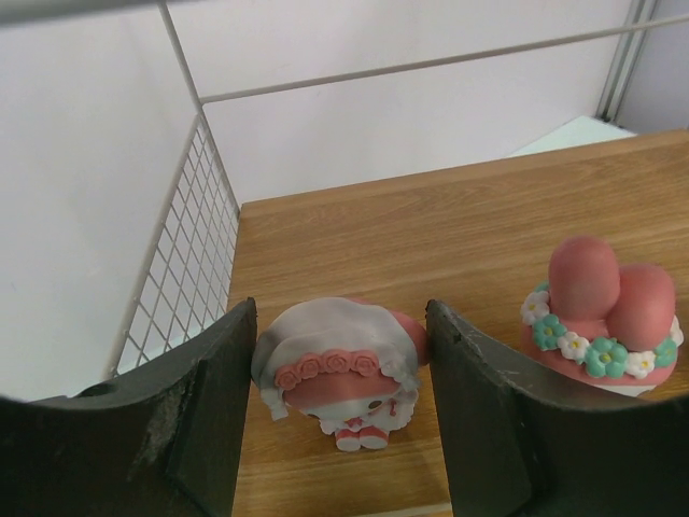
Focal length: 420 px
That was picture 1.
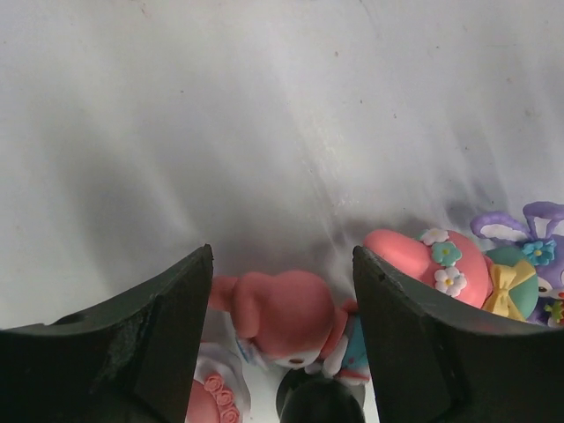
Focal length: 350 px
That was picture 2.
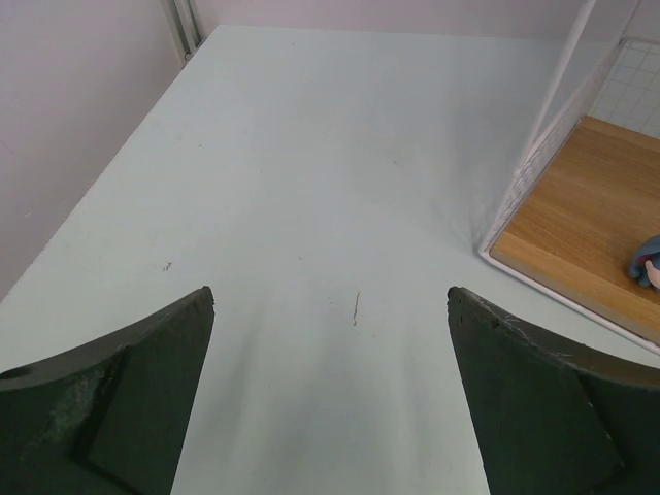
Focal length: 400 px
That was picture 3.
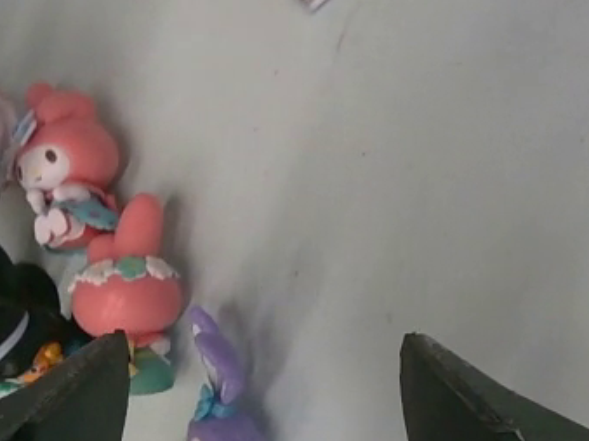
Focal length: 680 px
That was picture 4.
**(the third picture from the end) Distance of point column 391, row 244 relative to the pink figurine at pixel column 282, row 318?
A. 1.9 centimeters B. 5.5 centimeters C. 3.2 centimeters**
B

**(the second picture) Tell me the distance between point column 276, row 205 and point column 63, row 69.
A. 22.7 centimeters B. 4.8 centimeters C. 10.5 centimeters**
C

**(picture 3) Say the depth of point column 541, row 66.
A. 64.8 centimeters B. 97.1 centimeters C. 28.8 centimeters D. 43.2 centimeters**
D

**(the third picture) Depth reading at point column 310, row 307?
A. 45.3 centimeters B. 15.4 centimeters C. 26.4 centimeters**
C

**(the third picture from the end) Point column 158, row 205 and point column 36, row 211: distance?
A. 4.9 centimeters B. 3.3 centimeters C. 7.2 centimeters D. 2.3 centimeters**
A

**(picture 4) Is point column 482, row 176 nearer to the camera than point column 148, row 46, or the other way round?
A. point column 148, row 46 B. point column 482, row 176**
B

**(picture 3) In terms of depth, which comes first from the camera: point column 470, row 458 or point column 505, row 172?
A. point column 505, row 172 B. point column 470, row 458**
B

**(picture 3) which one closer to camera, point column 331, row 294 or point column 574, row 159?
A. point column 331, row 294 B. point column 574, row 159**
A

